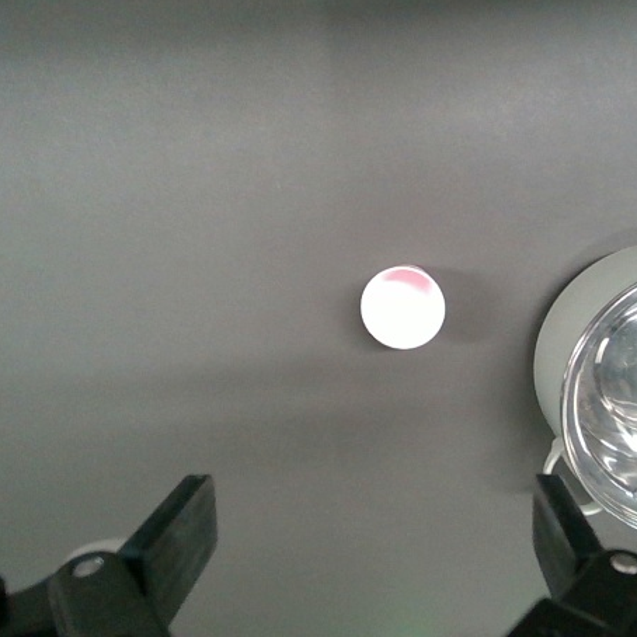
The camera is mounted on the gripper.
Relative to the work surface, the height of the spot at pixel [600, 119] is 0 millimeters.
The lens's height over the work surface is 570 millimeters.
